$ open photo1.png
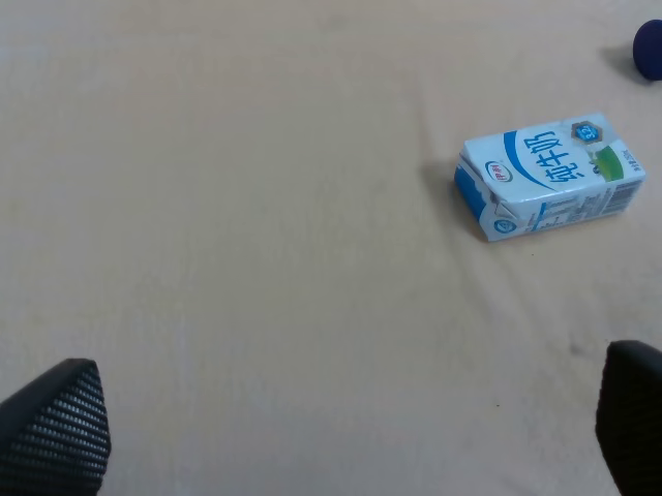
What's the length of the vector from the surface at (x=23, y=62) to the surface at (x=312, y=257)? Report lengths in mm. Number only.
316
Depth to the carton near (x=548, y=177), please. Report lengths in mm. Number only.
421
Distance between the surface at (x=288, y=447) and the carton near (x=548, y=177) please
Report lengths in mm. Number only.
241
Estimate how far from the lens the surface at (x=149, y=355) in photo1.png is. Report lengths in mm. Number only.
389
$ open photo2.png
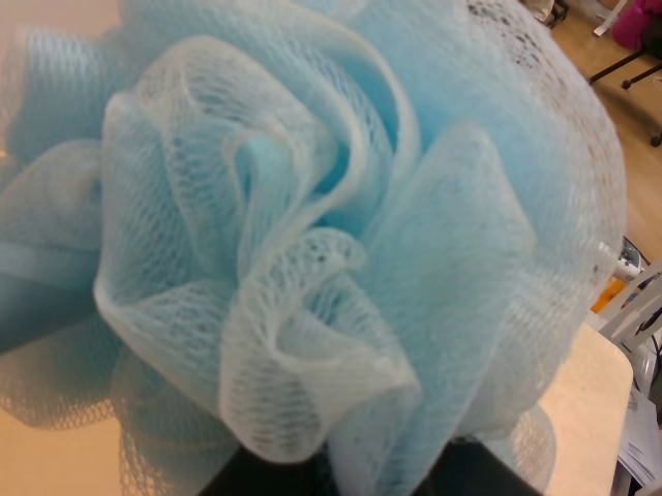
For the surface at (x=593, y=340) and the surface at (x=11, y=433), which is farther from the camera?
surface at (x=593, y=340)
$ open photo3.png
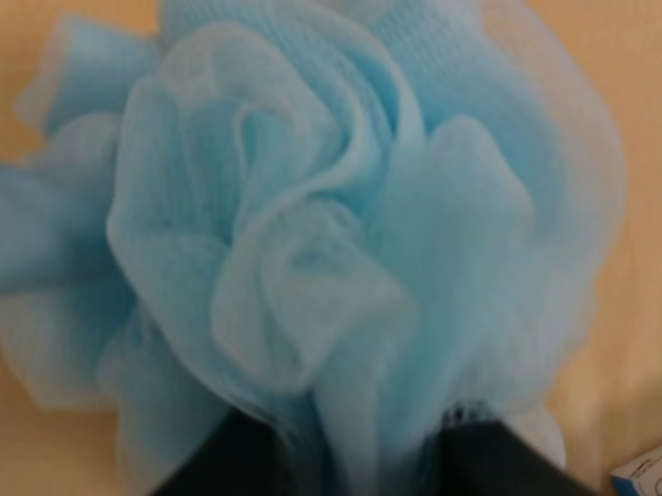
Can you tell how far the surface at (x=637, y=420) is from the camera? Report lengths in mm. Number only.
233
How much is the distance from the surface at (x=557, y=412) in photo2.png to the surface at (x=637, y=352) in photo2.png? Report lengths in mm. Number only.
570
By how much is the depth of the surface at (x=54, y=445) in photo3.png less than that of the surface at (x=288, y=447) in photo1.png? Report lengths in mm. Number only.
156
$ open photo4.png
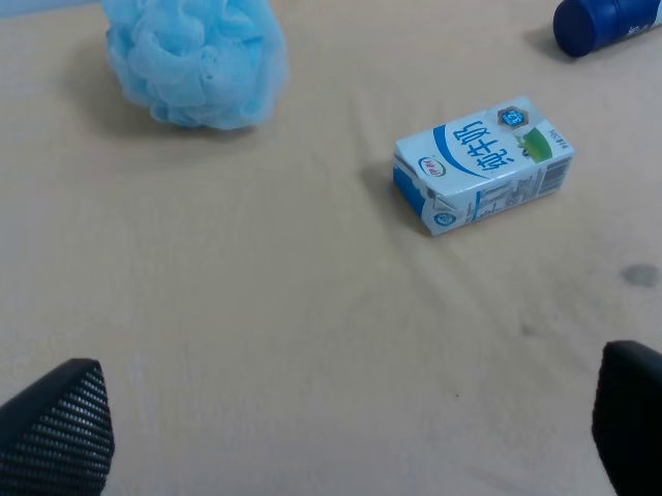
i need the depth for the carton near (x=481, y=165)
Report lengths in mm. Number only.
430
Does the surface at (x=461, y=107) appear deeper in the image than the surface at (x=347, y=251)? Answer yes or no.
Yes.
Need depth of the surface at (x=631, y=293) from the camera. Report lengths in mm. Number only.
418
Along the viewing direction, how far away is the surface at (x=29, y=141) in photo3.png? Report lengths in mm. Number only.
222
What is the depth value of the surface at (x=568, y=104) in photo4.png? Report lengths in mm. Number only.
522
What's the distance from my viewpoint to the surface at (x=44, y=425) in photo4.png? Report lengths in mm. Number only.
101
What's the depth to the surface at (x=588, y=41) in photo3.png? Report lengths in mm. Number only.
266
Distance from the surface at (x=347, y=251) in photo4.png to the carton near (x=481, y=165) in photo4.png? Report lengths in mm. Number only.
109
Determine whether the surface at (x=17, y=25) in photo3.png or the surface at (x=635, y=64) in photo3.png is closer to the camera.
surface at (x=17, y=25) in photo3.png
